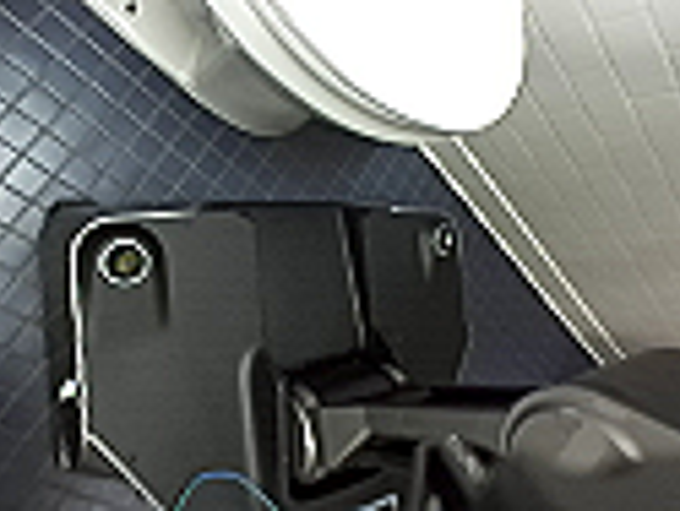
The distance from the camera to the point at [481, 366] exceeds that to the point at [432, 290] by 54 centimetres.
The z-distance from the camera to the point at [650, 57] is 76 centimetres.
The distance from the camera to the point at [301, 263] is 76 centimetres.
